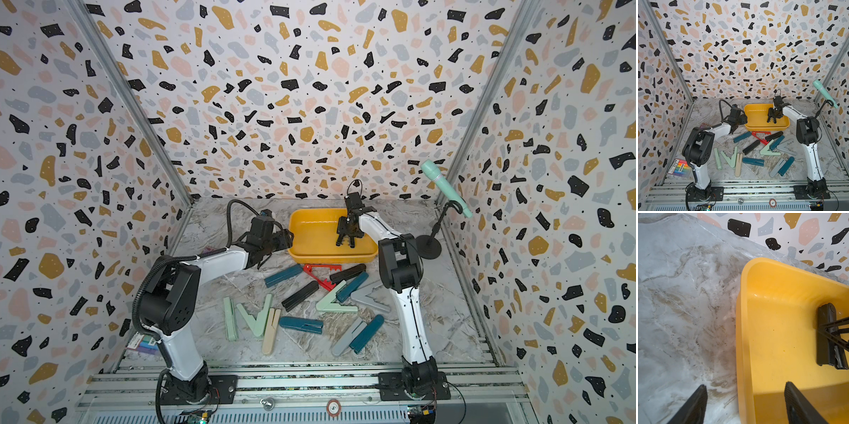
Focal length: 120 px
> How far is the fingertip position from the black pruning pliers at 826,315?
Around 9.8 inches, I'd say.
